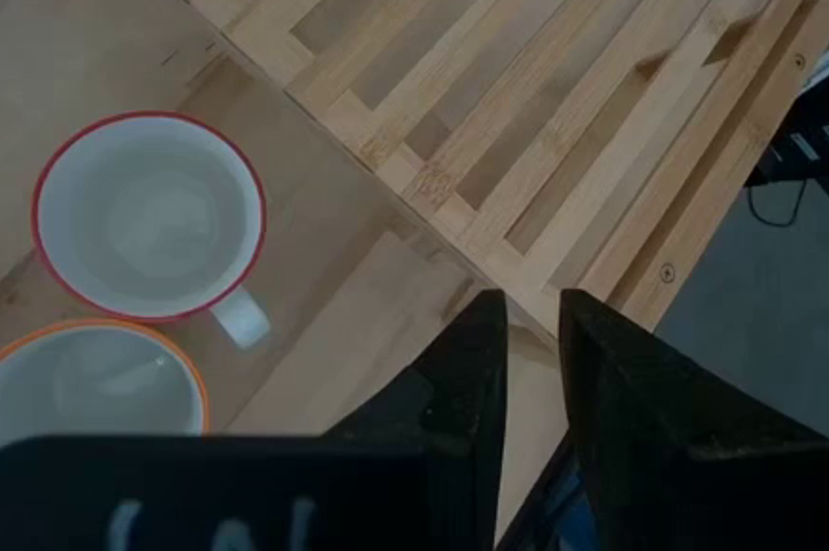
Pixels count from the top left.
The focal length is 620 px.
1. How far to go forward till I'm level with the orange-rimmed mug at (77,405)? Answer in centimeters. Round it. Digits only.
16
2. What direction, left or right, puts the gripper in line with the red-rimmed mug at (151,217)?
left
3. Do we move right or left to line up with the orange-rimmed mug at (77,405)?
left
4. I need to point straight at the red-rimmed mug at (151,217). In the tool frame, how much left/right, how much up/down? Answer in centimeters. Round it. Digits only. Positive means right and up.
[-19, -6]
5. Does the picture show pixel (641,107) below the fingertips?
no
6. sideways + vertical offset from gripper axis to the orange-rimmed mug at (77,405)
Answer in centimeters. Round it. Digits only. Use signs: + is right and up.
[-22, -14]
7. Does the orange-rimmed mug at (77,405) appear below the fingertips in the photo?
yes
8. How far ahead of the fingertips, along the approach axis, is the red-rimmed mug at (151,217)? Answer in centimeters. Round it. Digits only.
21
